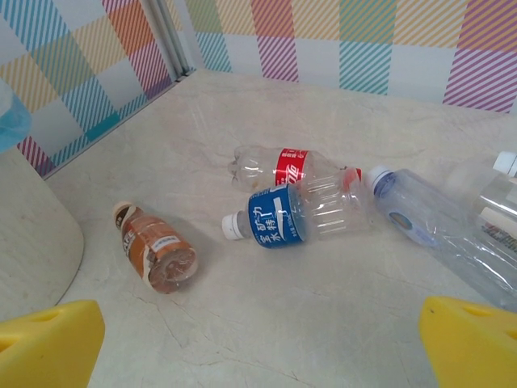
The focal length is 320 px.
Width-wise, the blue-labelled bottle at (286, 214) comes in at 6.3 centimetres.
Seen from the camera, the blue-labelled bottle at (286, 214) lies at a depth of 32.2 centimetres.
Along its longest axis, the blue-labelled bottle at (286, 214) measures 16.4 centimetres.
